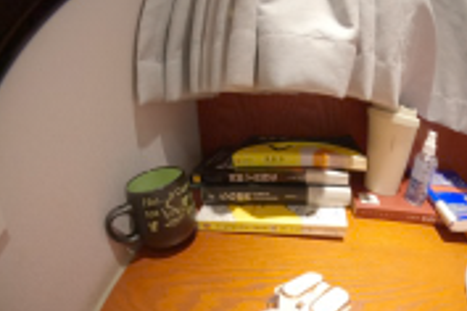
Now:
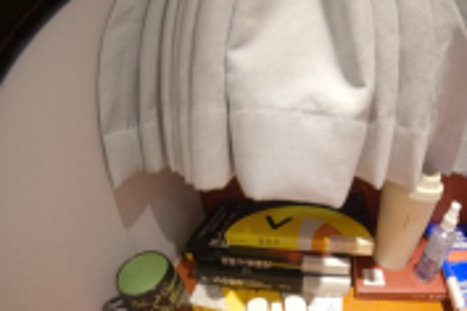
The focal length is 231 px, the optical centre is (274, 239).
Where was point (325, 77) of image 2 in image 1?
[327, 21]
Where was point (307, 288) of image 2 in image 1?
[311, 198]
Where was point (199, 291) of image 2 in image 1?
[204, 210]
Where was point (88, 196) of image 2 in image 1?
[114, 107]
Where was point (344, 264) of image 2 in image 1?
[344, 175]
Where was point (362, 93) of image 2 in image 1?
[352, 30]
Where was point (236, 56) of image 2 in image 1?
[265, 7]
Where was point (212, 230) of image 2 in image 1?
[217, 161]
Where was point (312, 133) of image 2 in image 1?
[320, 47]
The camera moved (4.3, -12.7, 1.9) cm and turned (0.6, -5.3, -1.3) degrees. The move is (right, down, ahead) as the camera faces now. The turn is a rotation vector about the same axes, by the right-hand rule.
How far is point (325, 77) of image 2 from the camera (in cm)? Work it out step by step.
Same point in image 1: (327, 21)
Lens distortion: too large to triangulate
Depth by eye ≈ 14.3 cm
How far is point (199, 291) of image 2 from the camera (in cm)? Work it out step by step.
Same point in image 1: (204, 210)
Lens distortion: too large to triangulate
Depth by eye ≈ 35.0 cm
